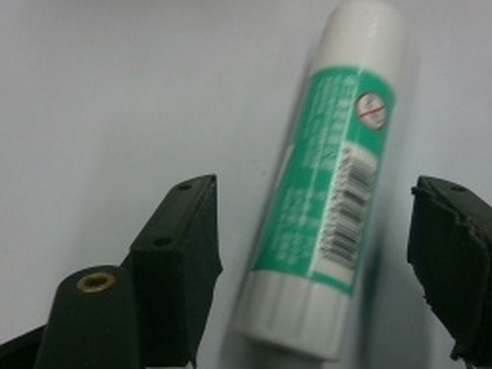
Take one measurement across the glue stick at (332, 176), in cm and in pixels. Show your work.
Real span ~ 2.3 cm
Opposite edges: (285, 165), (375, 186)
Span in the image = sqrt((375 - 285)**2 + (186 - 165)**2) = 92 px
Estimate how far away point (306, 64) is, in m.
0.14
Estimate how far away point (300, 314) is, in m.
0.09
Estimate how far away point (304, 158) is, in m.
0.10
